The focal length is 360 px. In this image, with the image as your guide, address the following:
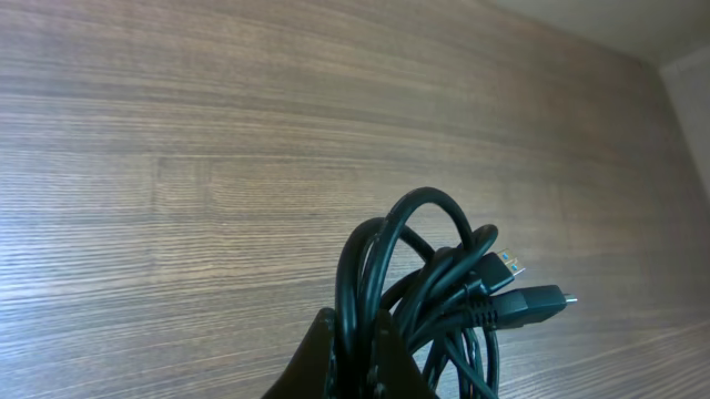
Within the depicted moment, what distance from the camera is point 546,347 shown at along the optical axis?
0.397 m

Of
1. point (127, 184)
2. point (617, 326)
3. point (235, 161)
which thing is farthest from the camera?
point (617, 326)

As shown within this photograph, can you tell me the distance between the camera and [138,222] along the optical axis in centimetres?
25.3

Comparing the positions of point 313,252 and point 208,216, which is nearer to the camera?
point 208,216

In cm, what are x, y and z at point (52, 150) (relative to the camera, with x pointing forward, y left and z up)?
(24.2, 20.6, 3.4)

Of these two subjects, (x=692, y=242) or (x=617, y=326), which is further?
(x=692, y=242)

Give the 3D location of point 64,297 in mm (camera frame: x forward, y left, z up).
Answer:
(223, 183, -61)

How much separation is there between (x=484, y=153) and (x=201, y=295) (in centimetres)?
34.9

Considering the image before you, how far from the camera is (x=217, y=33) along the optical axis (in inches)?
12.71

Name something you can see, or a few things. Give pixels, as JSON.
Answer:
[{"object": "cables", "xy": [444, 278]}]

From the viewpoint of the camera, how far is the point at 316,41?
0.372 meters

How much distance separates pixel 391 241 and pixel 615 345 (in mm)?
505

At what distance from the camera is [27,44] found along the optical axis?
0.253 meters

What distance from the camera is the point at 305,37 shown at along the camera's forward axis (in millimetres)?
367

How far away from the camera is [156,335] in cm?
23.9

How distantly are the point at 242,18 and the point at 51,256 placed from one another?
25.3 cm

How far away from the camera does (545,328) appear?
0.404 m

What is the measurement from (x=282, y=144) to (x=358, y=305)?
0.251m
